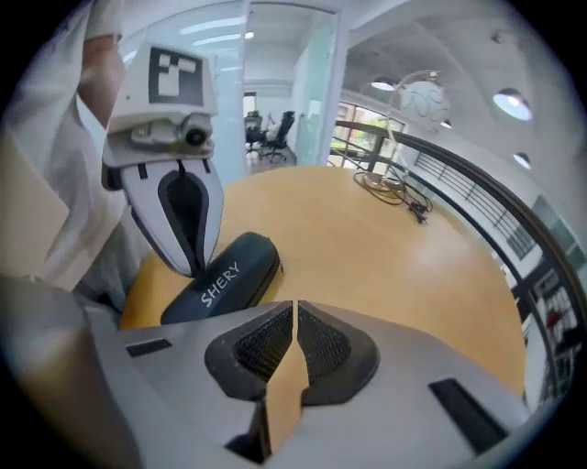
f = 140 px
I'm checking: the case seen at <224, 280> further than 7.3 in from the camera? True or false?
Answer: False
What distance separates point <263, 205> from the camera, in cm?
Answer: 30.8 cm
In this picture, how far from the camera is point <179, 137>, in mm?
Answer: 79 mm
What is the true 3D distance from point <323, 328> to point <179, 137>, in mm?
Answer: 172 mm
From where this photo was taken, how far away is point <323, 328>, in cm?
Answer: 7.0 cm
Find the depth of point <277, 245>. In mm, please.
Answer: 229 mm
